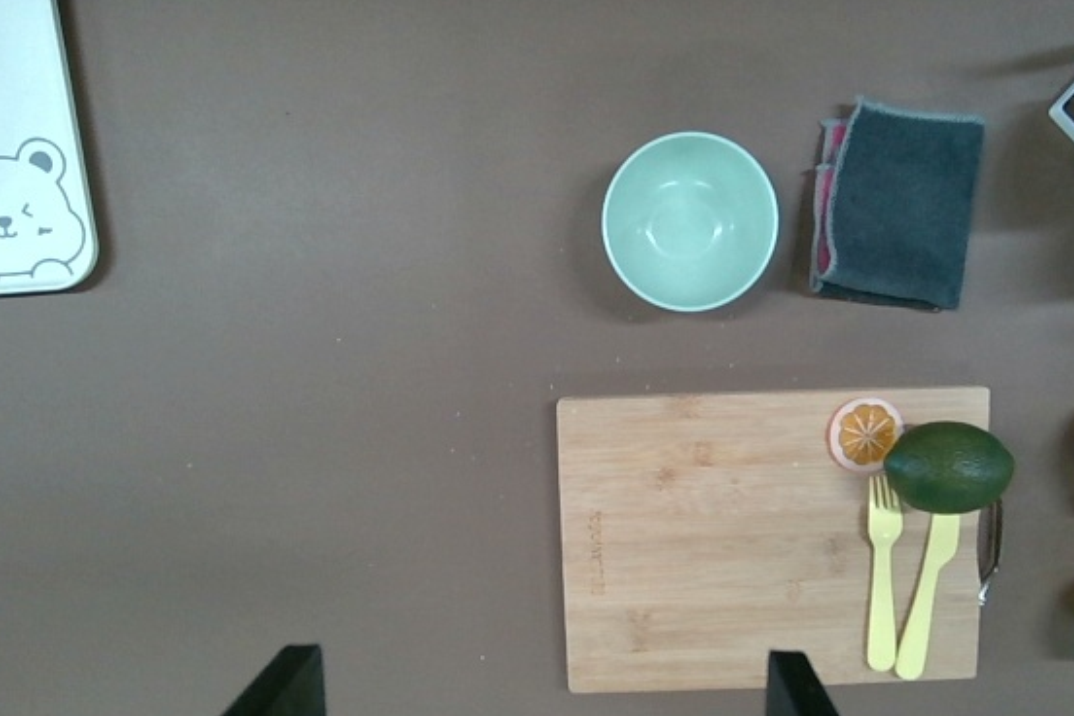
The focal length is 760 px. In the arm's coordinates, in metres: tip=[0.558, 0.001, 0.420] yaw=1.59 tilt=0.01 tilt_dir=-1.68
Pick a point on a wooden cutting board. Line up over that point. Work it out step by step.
Wooden cutting board: pixel (716, 547)
Going straight down, the gripper lands at: (588, 410)
Error right in the image ≈ 0.098 m
Error up in the image ≈ -0.109 m
Image right, in the arm's axes = (cos(yaw), sin(yaw)) = (cos(1.59), sin(1.59)) = (-0.019, 1.000)
Image up, in the arm's axes = (-sin(yaw), cos(yaw)) = (-1.000, -0.019)
Move = error right * image right + error up * image up = 0.098 * (-0.019, 1.000) + (-0.109) * (-1.000, -0.019) = (0.107, 0.100) m
Target = tip + move = (0.558, 0.001) + (0.107, 0.100) = (0.665, 0.101) m
Length of the move = sqrt(0.107^2 + 0.100^2) = 0.146 m
Lined up already (within 0.02 m)? 0.146 >= 0.02, so no
